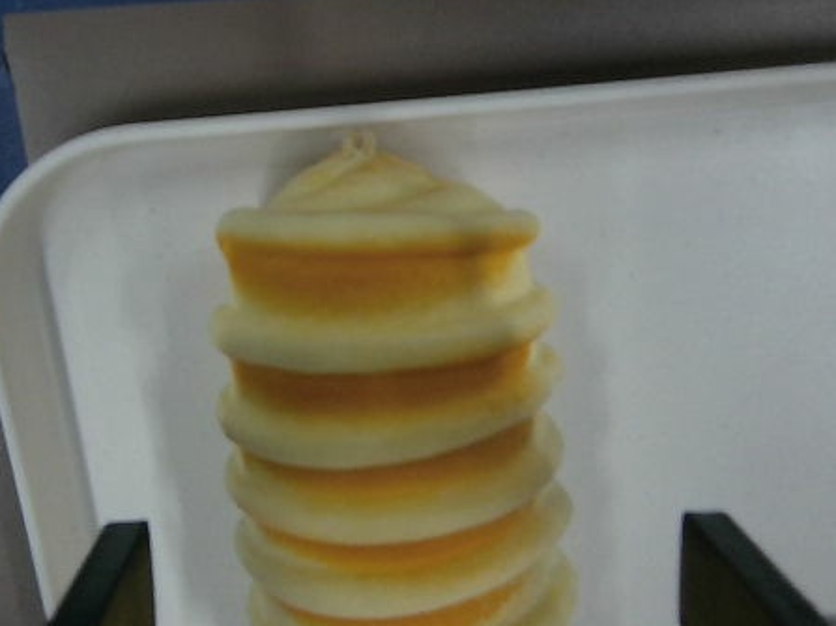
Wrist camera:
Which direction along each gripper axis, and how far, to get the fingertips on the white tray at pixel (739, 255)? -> 2.8 inches to the right; 1.9 inches up; 1.2 inches forward
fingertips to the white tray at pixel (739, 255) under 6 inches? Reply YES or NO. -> YES
